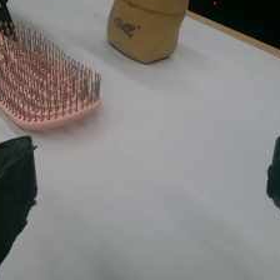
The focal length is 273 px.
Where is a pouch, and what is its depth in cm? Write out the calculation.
Position in the image: (147, 21)
Edge pixels: (112, 8), (179, 27)
Span in pixels = sqrt((179 - 112)**2 + (27 - 8)**2) = 70 px
Physical span ~ 7.7 cm
Depth = focal length * physical span / span in pixels = 273 * 7.7 / 70 = 30.0 cm
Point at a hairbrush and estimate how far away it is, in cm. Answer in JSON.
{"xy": [34, 81], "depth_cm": 21.3}
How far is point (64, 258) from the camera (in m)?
0.138
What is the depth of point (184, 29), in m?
0.412
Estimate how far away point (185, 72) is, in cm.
30.9
